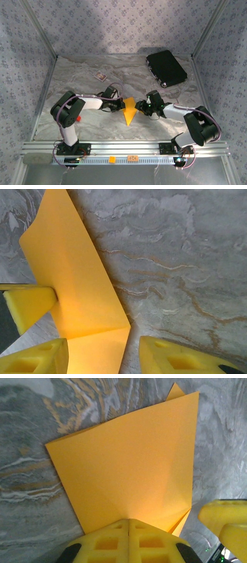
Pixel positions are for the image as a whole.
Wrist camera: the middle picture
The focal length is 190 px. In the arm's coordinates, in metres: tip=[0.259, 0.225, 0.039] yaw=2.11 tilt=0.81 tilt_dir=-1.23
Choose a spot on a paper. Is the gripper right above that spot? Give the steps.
Paper: at (77, 285)
Spot straight below the gripper: (132, 327)
Gap right in the image ~ -0.045 m
Gap up in the image ~ 0.016 m
Image right, in the arm's axes = (cos(yaw), sin(yaw)) = (cos(2.11), sin(2.11)) = (-0.513, 0.858)
Image up, in the arm's axes = (-sin(yaw), cos(yaw)) = (-0.858, -0.513)
Move = gap right * image right + gap up * image up = -0.045 * (-0.513, 0.858) + 0.016 * (-0.858, -0.513) = (0.009, -0.047) m
New position = tip + move = (0.259, 0.225) + (0.009, -0.047) = (0.268, 0.178) m
Length of the move = sqrt(0.009**2 + (-0.047)**2) = 0.048 m
Lined up (within 0.02 m)? 0.048 >= 0.02, so no
